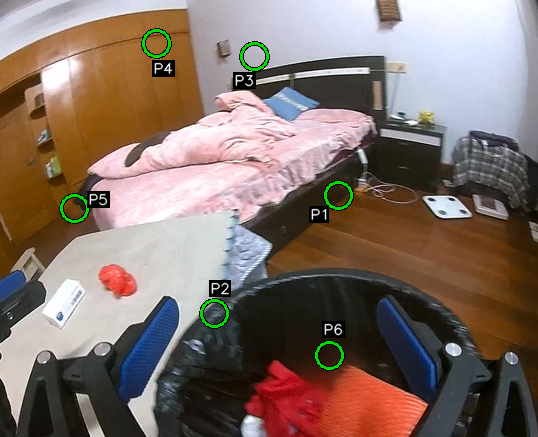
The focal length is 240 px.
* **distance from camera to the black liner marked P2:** 0.28 meters
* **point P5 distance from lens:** 2.43 meters
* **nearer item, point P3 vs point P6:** point P6
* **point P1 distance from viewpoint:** 1.51 meters
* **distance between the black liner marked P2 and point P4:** 3.79 meters
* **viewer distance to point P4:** 2.52 meters
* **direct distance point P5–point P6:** 3.42 meters
